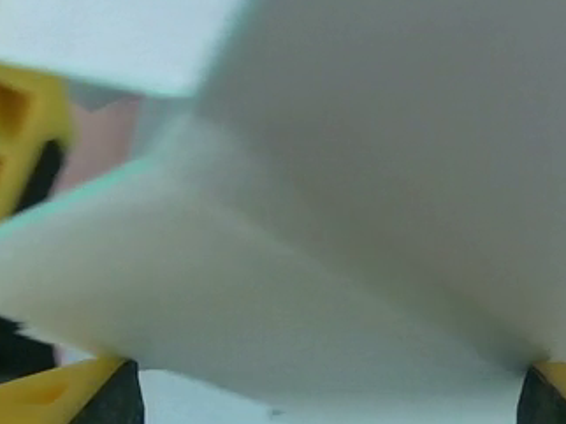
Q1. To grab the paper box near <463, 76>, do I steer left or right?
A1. right

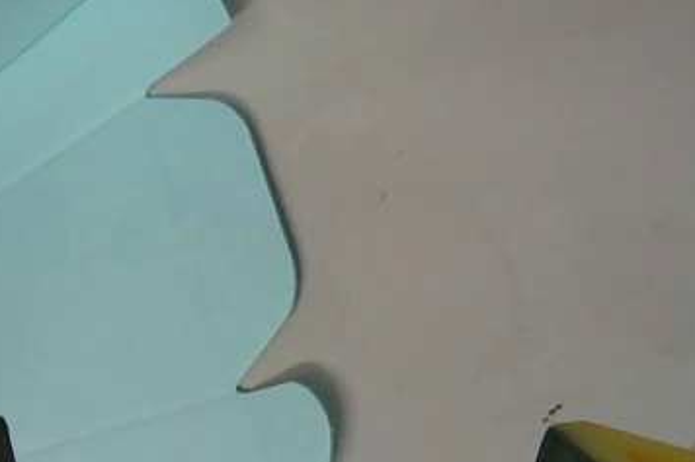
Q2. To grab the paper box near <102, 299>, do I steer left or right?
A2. left

